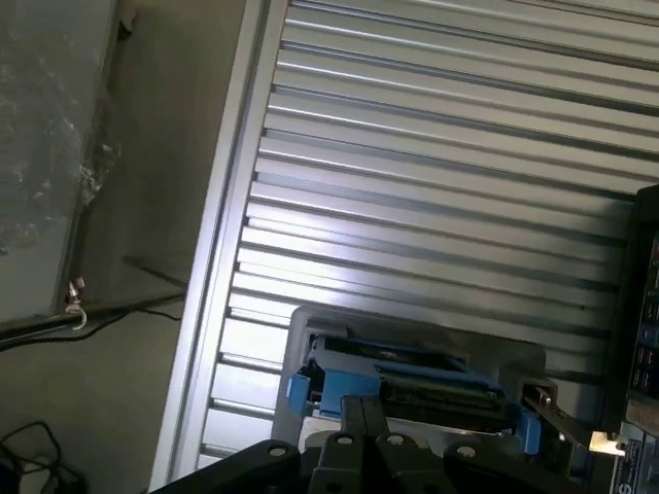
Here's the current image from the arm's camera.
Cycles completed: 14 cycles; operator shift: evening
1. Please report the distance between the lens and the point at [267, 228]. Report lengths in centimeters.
35.3
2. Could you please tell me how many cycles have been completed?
14 cycles have been completed.
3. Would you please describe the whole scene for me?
The camera looks down at a silvery, ribbed metal surface with a grey tray holding a blue and black device near the bottom. Black gripper parts reach in from the bottom edge, and a dark item with small labels sits at the right. On the left are a plain floor, some dark cables and a clear plastic sheet.
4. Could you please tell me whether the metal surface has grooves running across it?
Yes, it does.
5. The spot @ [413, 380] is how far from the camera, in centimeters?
20.3
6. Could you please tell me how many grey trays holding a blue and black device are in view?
There is one grey tray holding a blue and black device.
